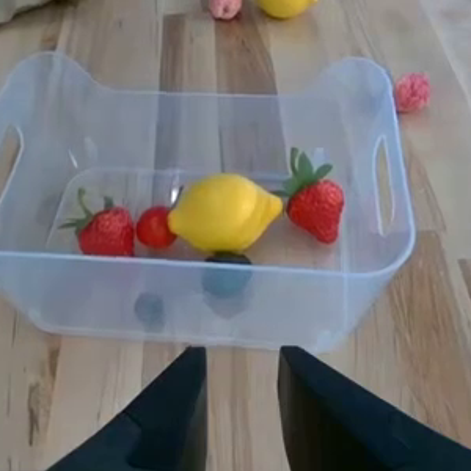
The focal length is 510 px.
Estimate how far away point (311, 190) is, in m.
0.287
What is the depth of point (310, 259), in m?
0.296
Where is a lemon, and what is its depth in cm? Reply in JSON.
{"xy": [223, 212], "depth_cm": 26.9}
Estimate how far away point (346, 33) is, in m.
0.419
